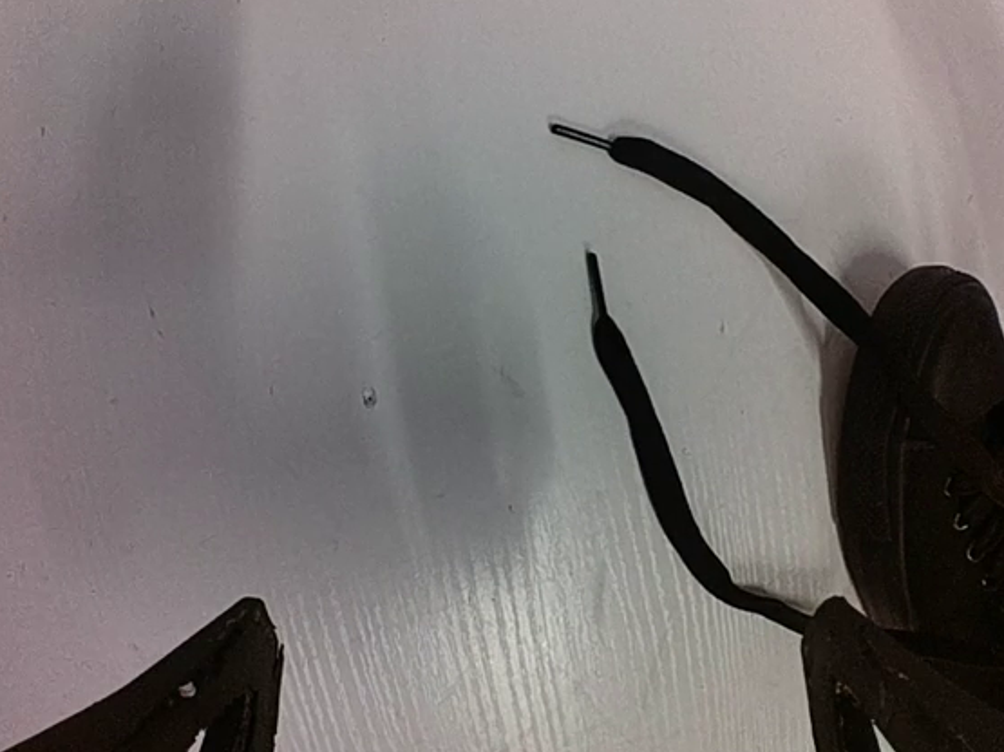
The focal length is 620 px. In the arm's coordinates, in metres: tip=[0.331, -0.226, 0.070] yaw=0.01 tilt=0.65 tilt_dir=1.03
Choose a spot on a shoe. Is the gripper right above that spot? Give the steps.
Shoe: at (943, 445)
Going straight down, the gripper lands at: (455, 540)
Offset right in the picture: about 0.152 m
Offset up in the picture: about 0.018 m
Picture right, in the arm's axes = (cos(yaw), sin(yaw)) = (cos(0.01), sin(0.01)) = (1.000, 0.010)
Picture up, in the arm's axes = (-sin(yaw), cos(yaw)) = (-0.010, 1.000)
Move = offset right * picture right + offset up * picture up = 0.152 * (1.000, 0.010) + 0.018 * (-0.010, 1.000) = (0.152, 0.020) m
New position = tip + move = (0.331, -0.226) + (0.152, 0.020) = (0.483, -0.206) m
Length of the move = sqrt(0.152^2 + 0.020^2) = 0.153 m
Lined up (within 0.02 m)? 0.153 >= 0.02, so no
